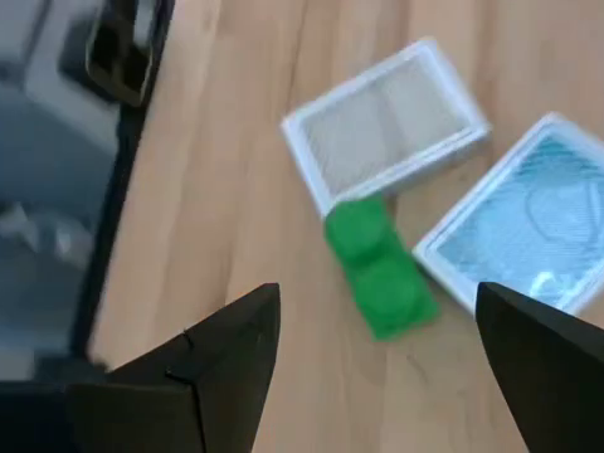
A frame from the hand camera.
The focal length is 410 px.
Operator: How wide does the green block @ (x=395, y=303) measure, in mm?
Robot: about 29 mm
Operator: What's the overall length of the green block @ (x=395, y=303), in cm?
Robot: about 6.2 cm
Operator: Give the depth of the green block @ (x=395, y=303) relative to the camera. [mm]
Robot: about 165 mm
